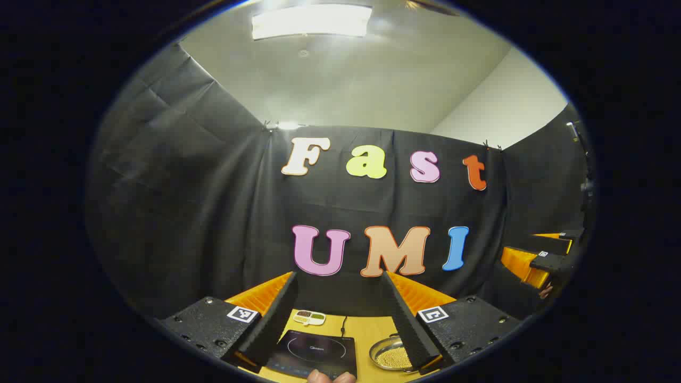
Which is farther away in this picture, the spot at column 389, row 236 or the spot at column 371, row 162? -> The spot at column 371, row 162.
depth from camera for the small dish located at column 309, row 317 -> ~64.6cm.
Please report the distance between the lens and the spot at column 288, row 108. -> ~225.8cm.
